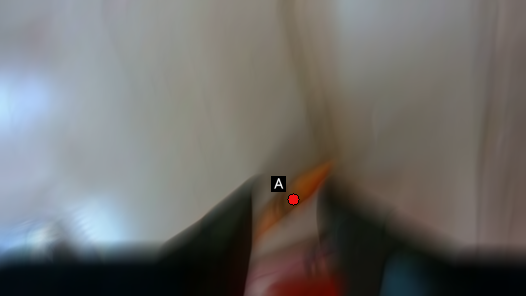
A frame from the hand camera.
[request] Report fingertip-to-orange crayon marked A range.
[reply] 3 mm
